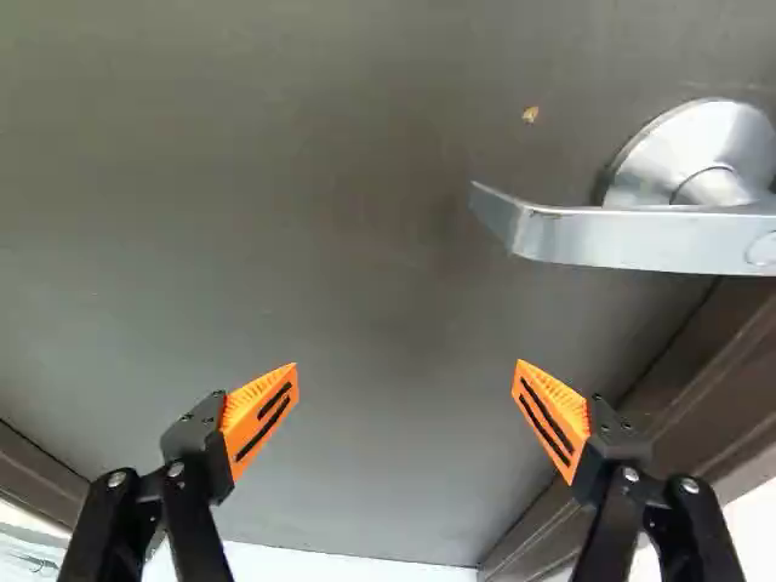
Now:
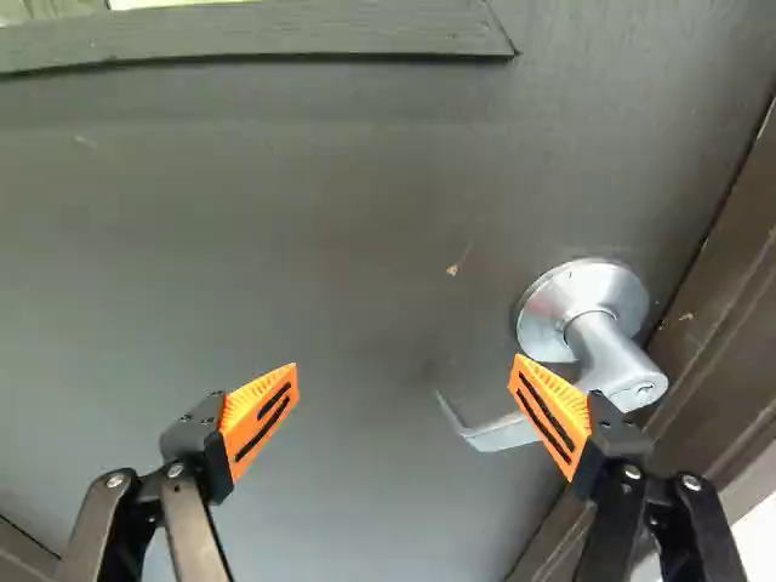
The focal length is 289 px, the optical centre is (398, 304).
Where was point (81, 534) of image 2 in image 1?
on the gripper
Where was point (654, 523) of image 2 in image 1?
on the gripper
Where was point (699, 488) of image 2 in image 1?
on the gripper
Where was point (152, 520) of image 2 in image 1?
on the gripper
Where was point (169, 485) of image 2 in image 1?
on the gripper
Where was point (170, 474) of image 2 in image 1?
on the gripper
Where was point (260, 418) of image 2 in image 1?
on the gripper
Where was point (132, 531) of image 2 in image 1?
on the gripper
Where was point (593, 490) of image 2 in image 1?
on the gripper
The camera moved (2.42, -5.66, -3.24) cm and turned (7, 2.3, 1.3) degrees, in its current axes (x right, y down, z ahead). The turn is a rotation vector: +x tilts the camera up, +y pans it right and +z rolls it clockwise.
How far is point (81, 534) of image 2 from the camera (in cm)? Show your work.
In image 1: it moves with the camera, so can't triangulate
Estimated depth ≈ 8.2 cm
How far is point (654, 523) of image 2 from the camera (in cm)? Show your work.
In image 1: it moves with the camera, so can't triangulate
Estimated depth ≈ 10.2 cm
